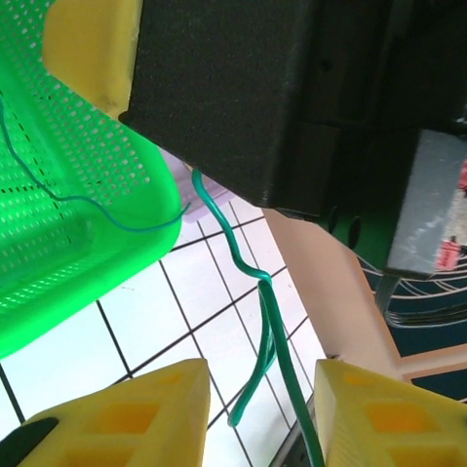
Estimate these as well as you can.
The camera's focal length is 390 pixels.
* **the green basket @ (x=29, y=257) horizontal side vs hand:** left
